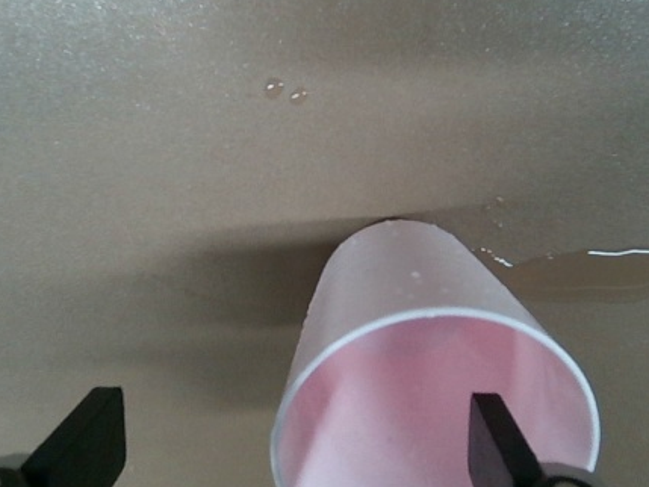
From where the camera stands, is pixel (289,321) or pixel (385,265) closer? Answer in a sentence.
=> Pixel (385,265) is nearer the lens.
Let me check the distance from pixel (398,389) to pixel (552,120). Tell me briefly.
=> Roughly 105 millimetres.
Depth of pixel (330,415) from the viewer? Answer in a sentence.
=> I'd estimate 182 millimetres.
Let me know the depth of pixel (552,120). Tell me briefly.
=> About 193 millimetres.
Camera distance of pixel (398,389)? Answer in a sentence.
=> I'd say 204 millimetres.
Determine whether pixel (245,398) is positioned at a distance of less than 500 millimetres from the camera. Reply YES or NO.
=> YES
Please tell me the depth of pixel (329,324) as seen from the camera. Tell me briefly.
=> Around 144 millimetres.
